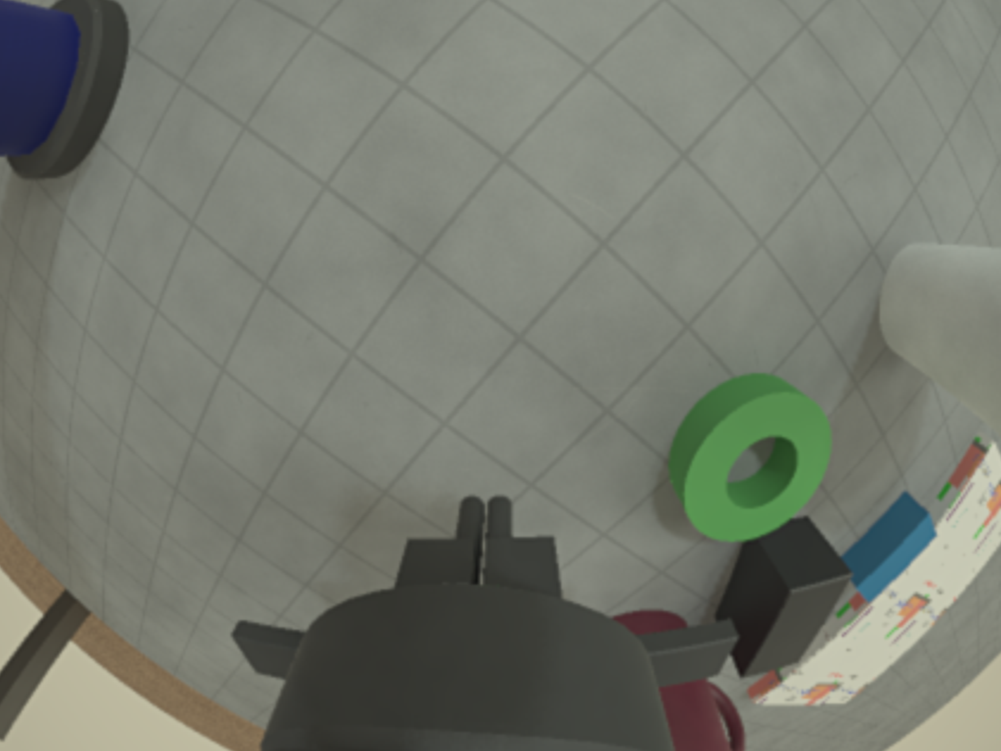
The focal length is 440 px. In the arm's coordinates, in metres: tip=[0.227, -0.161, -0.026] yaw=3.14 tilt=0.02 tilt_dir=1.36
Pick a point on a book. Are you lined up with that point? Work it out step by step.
Book: pixel (911, 592)
Where the gripper would land: (489, 464)
Error right in the picture ≈ 0.284 m
Error up in the picture ≈ -0.131 m
Picture right, in the arm's axes = (cos(yaw), sin(yaw)) = (cos(3.14), sin(3.14)) = (-1.000, 0.002)
Picture up, in the arm's axes = (-sin(yaw), cos(yaw)) = (-0.002, -1.000)
Move = error right * picture right + error up * picture up = 0.284 * (-1.000, 0.002) + (-0.131) * (-0.002, -1.000) = (-0.284, 0.132) m
New position = tip + move = (0.227, -0.161) + (-0.284, 0.132) = (-0.057, -0.029) m
Length of the move = sqrt((-0.284)^2 + 0.132^2) = 0.313 m
Lined up (within 0.02 m)? 0.313 >= 0.02, so no
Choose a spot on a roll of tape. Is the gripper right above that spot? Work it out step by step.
Roll of tape: pixel (726, 433)
Where the gripper would land: (489, 464)
Error right in the picture ≈ 0.081 m
Error up in the picture ≈ 0.018 m
Picture right, in the arm's axes = (cos(yaw), sin(yaw)) = (cos(3.14), sin(3.14)) = (-1.000, 0.002)
Picture up, in the arm's axes = (-sin(yaw), cos(yaw)) = (-0.002, -1.000)
Move = error right * picture right + error up * picture up = 0.081 * (-1.000, 0.002) + 0.018 * (-0.002, -1.000) = (-0.081, -0.018) m
New position = tip + move = (0.227, -0.161) + (-0.081, -0.018) = (0.146, -0.179) m
Length of the move = sqrt((-0.081)^2 + (-0.018)^2) = 0.083 m
Lined up (within 0.02 m)? 0.083 >= 0.02, so no
